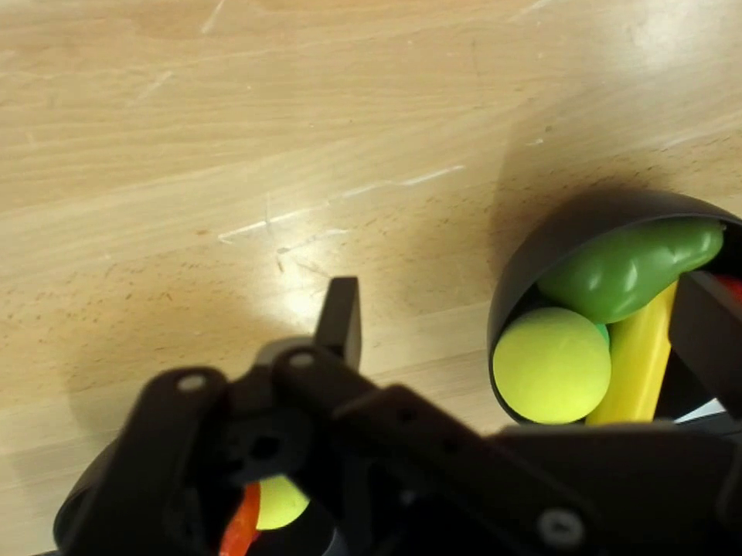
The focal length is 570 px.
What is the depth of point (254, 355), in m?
0.362
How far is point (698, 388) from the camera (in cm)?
37.4
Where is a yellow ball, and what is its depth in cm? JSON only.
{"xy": [553, 365], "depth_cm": 29.9}
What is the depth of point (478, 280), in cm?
35.0
